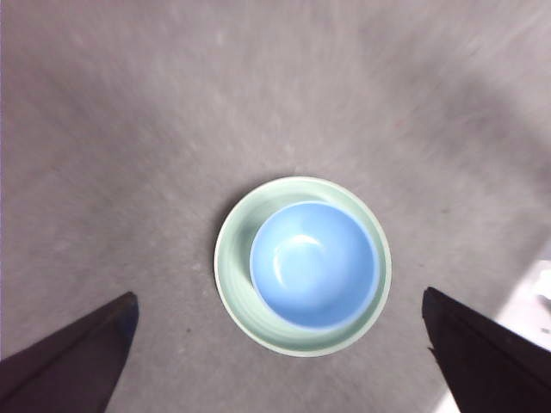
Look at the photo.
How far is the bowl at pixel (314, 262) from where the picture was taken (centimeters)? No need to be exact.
46
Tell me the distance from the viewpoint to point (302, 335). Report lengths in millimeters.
434
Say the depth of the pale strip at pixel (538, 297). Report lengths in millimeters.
489
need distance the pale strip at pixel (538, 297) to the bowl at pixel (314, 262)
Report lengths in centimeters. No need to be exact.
29
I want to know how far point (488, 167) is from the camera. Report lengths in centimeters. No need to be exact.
54
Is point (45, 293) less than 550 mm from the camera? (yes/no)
yes
